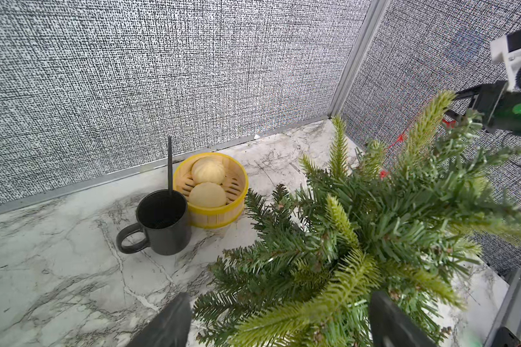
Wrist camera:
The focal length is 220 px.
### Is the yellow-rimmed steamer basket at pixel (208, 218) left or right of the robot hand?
left

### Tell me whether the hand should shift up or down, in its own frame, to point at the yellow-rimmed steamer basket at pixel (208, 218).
down

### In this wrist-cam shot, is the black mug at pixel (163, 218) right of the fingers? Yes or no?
no

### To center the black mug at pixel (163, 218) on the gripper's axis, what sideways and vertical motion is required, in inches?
left: 8.5 in, then down: 6.5 in

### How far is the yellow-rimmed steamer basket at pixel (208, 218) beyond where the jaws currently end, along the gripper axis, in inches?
11.9 in

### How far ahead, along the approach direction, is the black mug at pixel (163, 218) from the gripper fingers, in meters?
0.280 m

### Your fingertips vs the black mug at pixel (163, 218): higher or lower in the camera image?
lower

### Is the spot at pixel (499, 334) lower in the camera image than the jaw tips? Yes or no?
yes

